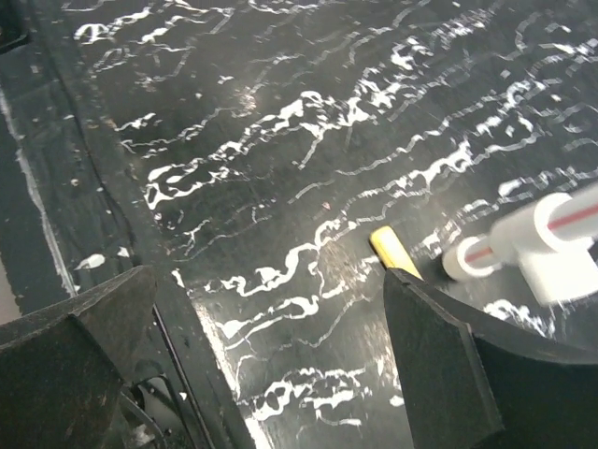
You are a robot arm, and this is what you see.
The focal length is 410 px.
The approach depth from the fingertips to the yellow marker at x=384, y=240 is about 158 mm.
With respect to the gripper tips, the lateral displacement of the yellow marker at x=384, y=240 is 103 mm right.
